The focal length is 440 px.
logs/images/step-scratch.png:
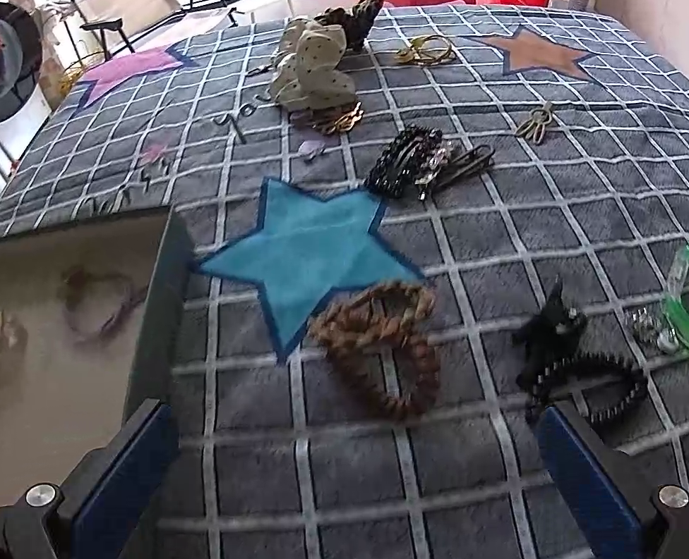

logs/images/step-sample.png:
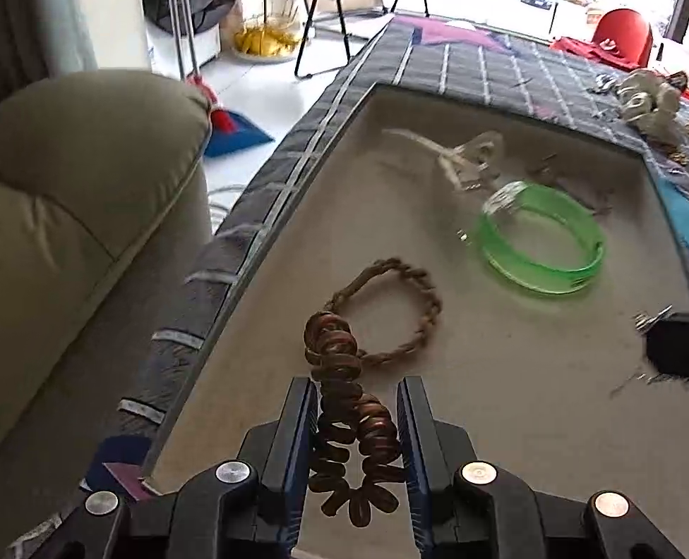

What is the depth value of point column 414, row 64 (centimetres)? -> 41.9 cm
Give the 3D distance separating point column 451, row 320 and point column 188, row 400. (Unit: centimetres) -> 11.9 cm
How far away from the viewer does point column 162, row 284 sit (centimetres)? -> 48.4 cm
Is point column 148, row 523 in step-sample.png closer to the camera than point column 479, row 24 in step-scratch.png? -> yes
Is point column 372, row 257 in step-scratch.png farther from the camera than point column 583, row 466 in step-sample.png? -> yes
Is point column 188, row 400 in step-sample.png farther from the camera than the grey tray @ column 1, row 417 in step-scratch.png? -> no
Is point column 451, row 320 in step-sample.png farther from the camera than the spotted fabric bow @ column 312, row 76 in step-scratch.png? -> no
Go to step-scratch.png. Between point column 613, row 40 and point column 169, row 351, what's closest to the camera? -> point column 169, row 351
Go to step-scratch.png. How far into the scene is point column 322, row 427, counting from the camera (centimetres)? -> 18.4 cm
